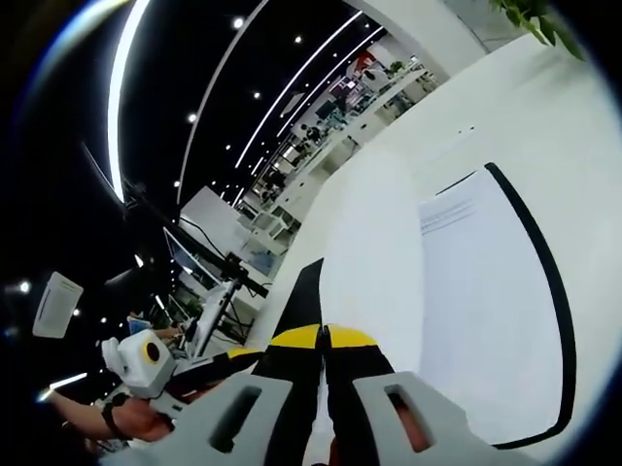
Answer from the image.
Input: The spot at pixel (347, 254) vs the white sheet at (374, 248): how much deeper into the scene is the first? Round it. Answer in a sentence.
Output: Behind the white sheet at (374, 248), at a greater camera distance, sits the spot at pixel (347, 254), by 0.06 meters.
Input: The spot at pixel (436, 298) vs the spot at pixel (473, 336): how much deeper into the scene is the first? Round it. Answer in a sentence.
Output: Behind the spot at pixel (473, 336), at a greater camera distance, sits the spot at pixel (436, 298), by 0.06 meters.
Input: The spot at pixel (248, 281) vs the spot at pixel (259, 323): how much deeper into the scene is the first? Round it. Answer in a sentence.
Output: Behind the spot at pixel (259, 323), at a greater camera distance, sits the spot at pixel (248, 281), by 0.15 meters.
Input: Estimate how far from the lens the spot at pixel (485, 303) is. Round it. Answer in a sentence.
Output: Relative to the camera, the spot at pixel (485, 303) sits at a depth of 0.12 meters.
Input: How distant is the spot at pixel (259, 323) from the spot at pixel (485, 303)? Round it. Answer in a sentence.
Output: The estimated distance from the spot at pixel (259, 323) to the spot at pixel (485, 303) is 0.55 meters.
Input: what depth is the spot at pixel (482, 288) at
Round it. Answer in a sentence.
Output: The estimated depth of the spot at pixel (482, 288) from the camera is 0.13 meters.
